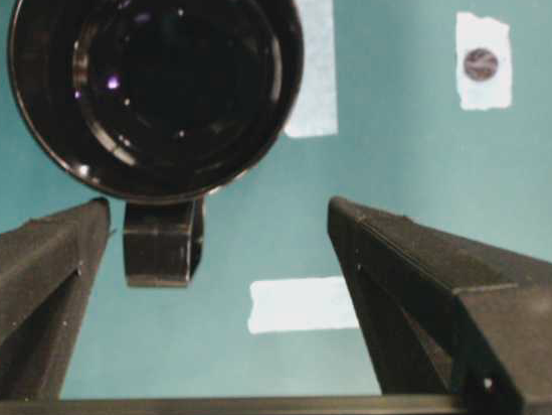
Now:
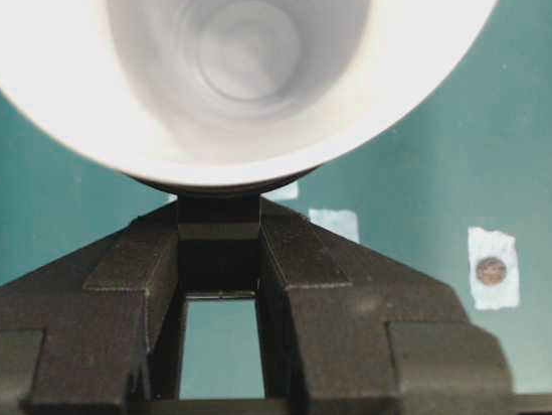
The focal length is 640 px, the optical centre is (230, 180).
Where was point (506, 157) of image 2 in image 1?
out of view
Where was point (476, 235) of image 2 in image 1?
[465, 21]
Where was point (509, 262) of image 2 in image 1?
[501, 55]
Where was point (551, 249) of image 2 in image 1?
[548, 41]
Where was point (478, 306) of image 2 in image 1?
[464, 106]
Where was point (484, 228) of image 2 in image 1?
[474, 13]
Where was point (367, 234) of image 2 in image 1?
[343, 17]
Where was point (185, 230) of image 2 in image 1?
moved
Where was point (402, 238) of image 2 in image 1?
[382, 22]
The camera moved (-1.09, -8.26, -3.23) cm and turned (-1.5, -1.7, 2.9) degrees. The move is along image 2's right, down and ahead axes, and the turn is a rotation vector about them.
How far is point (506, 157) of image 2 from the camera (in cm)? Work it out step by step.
Match in image 1: out of view, so can't triangulate
Depth by eye ≈ 23.7 cm
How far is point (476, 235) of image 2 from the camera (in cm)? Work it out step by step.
Match in image 1: (465, 21)
Lens distortion: small
Without the rotation = (465, 21) rotated by (1.5, 1.7, -2.9) degrees = (480, -11)
Shift in y = -11 − 235 = -246 px
Pixels from centre = -11 − 180 = -191 px
Depth = (focal length × move down − pixels from centre × move ahead) / shift = (640 × (-8.26) − (-191) × (-3.23)) / (-246) = (-5286.4 − 616.93) / (-246) = -5903.33 / (-246) = 24.0 cm
